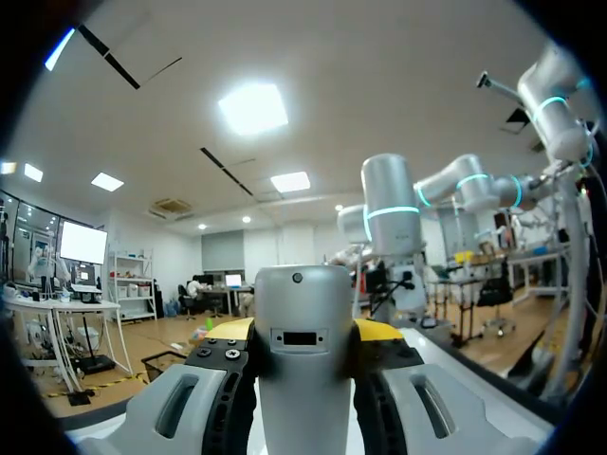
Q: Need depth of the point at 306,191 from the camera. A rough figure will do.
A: 396 cm
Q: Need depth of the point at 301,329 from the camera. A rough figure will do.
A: 8 cm
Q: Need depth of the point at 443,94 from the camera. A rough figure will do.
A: 143 cm
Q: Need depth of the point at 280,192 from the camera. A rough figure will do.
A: 392 cm
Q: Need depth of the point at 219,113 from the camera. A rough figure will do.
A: 169 cm
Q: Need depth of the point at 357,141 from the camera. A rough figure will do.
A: 247 cm
